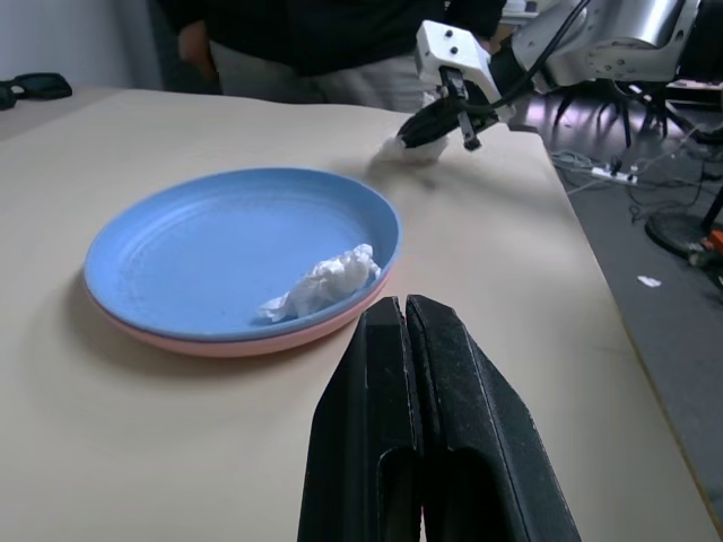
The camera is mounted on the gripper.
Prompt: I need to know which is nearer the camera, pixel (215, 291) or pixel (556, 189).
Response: The closer one is pixel (215, 291).

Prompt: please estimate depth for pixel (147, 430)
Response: I'd say 203 millimetres.

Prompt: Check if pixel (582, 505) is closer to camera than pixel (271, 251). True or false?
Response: true

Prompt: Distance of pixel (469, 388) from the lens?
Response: Pixel (469, 388) sits about 66 millimetres away.

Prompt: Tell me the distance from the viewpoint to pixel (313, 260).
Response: 308 millimetres.

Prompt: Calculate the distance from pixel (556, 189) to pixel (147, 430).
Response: roughly 399 millimetres

